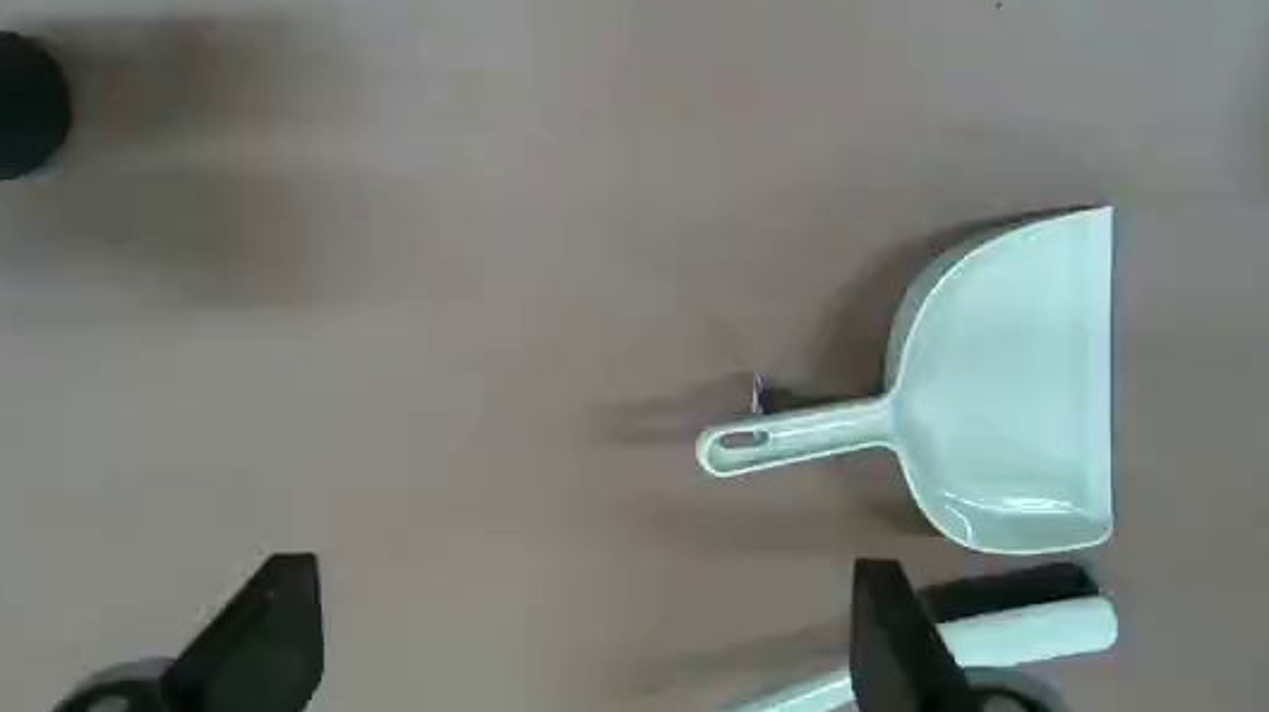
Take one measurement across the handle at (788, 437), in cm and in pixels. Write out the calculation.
True span ≈ 12.1 cm
Edge pixels: (699, 454), (888, 420)
Apparent span = √((888 - 699)² + (454 - 420)²) = 192 px
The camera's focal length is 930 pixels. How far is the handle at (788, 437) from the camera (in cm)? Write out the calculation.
Depth = focal length · true span / apparent span = 930 · 12.1 / 192 = 58.6 cm
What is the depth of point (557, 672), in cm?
67.3
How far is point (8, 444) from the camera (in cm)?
64.0
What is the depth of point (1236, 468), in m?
0.647
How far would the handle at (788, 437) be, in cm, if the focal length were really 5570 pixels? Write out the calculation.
Depth = focal length · true span / apparent span = 5570 · 12.1 / 192 = 351.0 cm
